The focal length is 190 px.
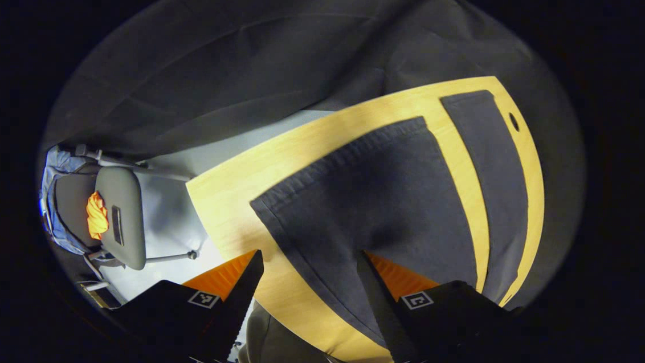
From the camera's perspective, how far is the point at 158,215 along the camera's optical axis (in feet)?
2.711

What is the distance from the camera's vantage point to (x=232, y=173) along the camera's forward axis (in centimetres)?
13.6

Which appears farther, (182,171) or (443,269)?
(182,171)

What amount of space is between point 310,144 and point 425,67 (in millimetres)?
639

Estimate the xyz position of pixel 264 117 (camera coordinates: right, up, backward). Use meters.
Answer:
(-0.260, 0.331, -0.746)

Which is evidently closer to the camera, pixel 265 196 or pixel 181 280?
pixel 265 196

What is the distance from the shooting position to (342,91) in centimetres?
73.9

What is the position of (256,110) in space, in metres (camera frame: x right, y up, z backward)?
(-0.265, 0.333, -0.661)

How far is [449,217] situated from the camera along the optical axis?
15.8 centimetres

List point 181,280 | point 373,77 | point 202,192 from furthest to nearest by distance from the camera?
point 181,280
point 373,77
point 202,192

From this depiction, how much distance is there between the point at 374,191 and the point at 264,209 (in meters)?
0.094

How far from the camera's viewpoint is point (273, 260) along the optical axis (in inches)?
5.63

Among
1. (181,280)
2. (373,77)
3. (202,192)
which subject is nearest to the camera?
(202,192)

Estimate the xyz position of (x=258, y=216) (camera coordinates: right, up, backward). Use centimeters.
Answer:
(-5.2, -3.3, -14.1)

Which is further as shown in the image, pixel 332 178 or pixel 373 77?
pixel 373 77

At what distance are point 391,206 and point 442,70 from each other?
0.636 m

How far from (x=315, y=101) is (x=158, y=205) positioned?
1.193 m

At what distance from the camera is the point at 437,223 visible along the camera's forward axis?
15.7 cm

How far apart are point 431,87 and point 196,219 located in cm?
119.3

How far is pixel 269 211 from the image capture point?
0.141m

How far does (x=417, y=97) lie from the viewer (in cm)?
15.4

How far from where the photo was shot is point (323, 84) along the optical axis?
1.955 feet

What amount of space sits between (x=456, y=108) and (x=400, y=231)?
0.572 ft
